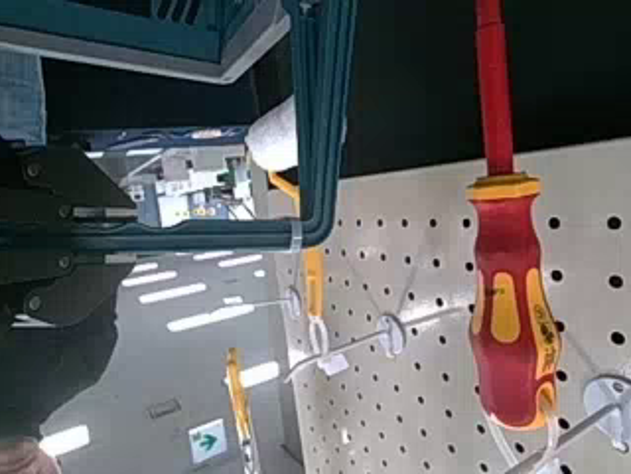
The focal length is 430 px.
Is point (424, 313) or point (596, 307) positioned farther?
point (424, 313)

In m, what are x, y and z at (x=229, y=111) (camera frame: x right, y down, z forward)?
(-0.353, -0.515, 1.756)

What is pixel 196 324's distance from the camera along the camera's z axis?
3783 millimetres

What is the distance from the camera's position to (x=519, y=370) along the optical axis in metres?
0.16

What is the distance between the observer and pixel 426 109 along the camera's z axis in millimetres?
328

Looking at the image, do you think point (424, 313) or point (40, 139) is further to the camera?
point (40, 139)

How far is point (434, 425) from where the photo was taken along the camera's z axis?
1.119 feet

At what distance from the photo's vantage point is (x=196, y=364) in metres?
3.54

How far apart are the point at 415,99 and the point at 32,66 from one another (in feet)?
3.07

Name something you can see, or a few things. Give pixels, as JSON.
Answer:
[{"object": "crate", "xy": [107, 30]}, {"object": "handle", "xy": [328, 119]}]

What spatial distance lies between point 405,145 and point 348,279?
0.14m

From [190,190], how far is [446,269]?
4.22 m

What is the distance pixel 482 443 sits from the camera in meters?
0.30

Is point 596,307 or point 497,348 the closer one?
point 497,348

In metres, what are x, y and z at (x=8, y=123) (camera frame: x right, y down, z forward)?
(-0.631, -0.234, 0.867)

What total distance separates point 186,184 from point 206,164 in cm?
32.1

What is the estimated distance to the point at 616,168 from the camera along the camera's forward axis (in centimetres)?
20.6

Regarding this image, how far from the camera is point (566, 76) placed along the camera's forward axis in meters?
0.23
